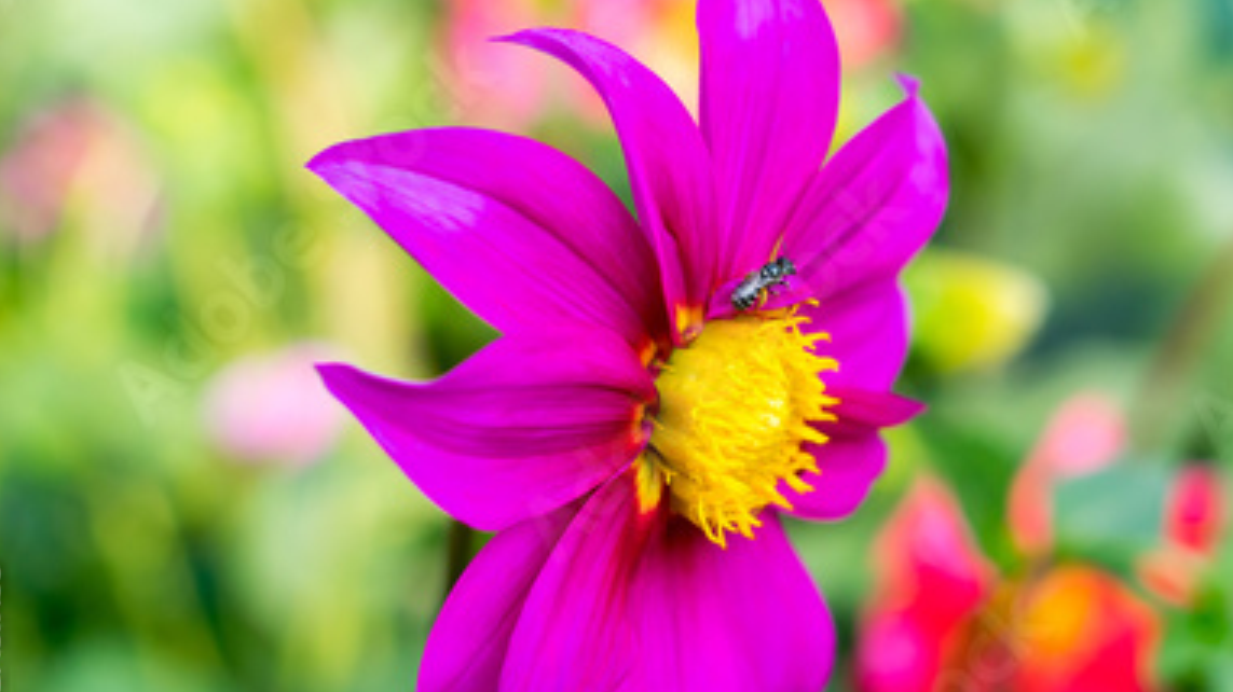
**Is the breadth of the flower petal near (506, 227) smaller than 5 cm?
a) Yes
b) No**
a)

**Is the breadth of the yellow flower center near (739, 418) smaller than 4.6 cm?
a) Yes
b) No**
a)

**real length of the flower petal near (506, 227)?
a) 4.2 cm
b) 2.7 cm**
a)

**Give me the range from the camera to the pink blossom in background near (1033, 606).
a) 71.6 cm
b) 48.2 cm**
b)

